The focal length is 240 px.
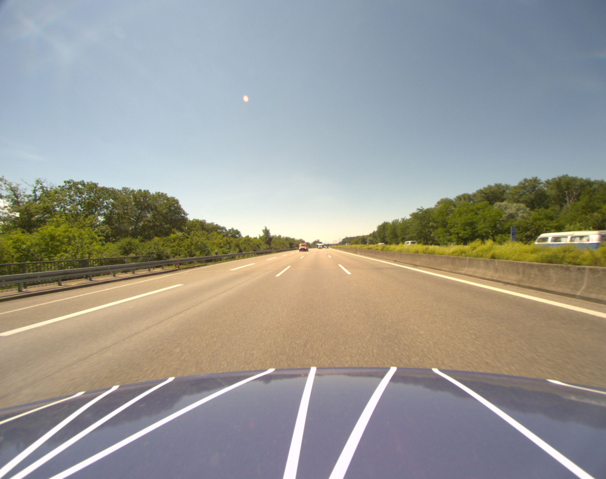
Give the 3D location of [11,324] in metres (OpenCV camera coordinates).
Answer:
(-6.95, 2.04, 5.91)

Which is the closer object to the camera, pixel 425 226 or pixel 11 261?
pixel 11 261

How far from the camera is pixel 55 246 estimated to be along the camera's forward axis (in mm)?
17578

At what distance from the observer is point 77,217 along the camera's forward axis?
46637 mm

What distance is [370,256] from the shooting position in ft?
86.4

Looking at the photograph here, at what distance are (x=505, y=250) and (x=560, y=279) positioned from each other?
3930 millimetres

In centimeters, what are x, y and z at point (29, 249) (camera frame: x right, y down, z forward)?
(-1828, 70, 1673)

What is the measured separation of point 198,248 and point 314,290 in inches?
836

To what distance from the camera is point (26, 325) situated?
5.78 m

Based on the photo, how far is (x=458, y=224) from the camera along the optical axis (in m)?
49.8

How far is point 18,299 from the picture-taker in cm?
850

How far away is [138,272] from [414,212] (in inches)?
2739

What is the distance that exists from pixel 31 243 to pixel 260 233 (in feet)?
181

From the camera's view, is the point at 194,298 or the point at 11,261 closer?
the point at 194,298

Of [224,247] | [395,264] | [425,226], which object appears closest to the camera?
[395,264]

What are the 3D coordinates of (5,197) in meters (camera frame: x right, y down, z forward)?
(-40.06, -5.55, 34.19)

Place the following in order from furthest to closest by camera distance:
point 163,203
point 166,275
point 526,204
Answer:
point 163,203, point 526,204, point 166,275

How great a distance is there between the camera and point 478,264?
982 centimetres

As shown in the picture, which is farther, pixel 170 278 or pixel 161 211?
pixel 161 211

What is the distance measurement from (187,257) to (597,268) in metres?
26.1

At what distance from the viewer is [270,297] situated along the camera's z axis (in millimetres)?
7713

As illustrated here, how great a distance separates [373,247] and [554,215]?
282 ft

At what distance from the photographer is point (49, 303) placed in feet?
26.8
